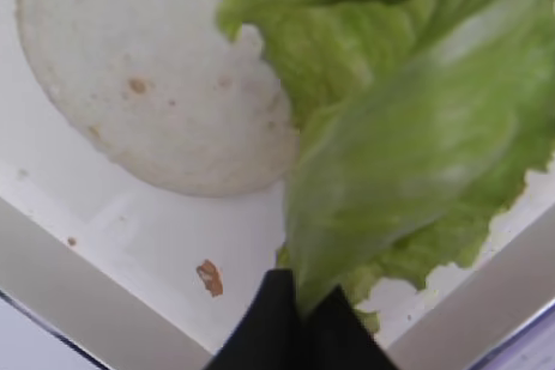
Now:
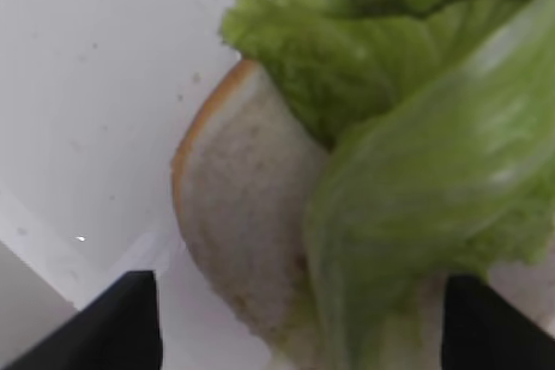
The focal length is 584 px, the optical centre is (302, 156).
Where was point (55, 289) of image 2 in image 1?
out of view
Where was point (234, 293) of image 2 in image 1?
[87, 124]
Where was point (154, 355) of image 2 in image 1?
on the gripper
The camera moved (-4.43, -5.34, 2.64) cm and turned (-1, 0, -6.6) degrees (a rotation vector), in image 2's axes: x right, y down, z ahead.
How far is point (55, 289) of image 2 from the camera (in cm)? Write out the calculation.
Match in image 1: out of view, so can't triangulate
Depth ≈ 17.0 cm
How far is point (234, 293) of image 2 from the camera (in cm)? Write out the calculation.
Match in image 1: (87, 124)
Lens distortion: small
With the camera's turn undone = (87, 124) rotated by (1, 0, 6.6) degrees = (92, 89)
Parallax in y = 89 − 293 = -204 px
Pixels from centre = 89 − 156 = -67 px
Depth = (focal length × move down − pixels from centre × move ahead) ÷ parallax = (584 × (-5.34) − (-67) × 2.64) ÷ (-204) = (-3118.56 − (-176.88)) ÷ (-204) = -2941.68 ÷ (-204) = 14.4 cm
